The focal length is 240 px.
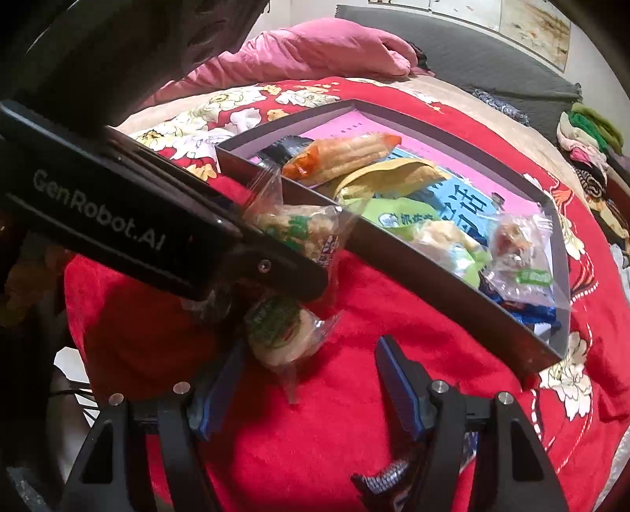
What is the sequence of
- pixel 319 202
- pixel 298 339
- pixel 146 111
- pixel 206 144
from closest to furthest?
pixel 298 339
pixel 319 202
pixel 206 144
pixel 146 111

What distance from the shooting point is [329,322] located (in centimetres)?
11.3

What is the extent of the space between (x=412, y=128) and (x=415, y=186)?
0.162 meters

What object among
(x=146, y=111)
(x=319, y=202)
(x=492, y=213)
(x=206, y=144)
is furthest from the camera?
(x=146, y=111)

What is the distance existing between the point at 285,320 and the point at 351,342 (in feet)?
0.126

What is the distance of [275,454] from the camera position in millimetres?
81

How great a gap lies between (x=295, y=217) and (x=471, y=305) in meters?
0.098

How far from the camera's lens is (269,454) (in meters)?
0.081

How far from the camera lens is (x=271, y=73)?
565 millimetres

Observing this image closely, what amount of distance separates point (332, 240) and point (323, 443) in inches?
3.69

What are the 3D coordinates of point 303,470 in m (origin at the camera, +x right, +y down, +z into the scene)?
(-0.005, 0.094, 0.076)

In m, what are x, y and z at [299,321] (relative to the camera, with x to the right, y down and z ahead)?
(-0.007, 0.029, 0.106)

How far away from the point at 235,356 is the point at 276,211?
0.219 feet

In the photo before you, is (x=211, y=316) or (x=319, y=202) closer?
(x=211, y=316)

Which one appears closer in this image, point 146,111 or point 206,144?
point 206,144

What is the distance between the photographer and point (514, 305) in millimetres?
96

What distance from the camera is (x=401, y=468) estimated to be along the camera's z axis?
0.068 meters

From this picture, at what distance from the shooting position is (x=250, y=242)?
7.3 cm

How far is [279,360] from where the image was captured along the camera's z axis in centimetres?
10.2

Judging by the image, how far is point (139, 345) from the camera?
107 millimetres

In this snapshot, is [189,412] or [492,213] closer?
[189,412]

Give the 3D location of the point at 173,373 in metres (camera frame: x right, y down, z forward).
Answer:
(-0.074, 0.060, 0.101)
